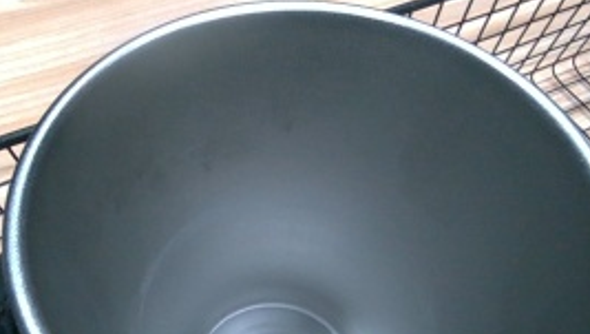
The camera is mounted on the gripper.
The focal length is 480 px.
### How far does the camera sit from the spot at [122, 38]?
about 24.8 cm

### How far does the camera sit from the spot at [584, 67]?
about 26.1 cm

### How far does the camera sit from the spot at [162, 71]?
about 8.0 cm

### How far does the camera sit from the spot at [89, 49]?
about 24.3 cm

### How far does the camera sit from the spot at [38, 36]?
about 24.5 cm

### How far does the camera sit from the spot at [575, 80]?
about 25.5 cm

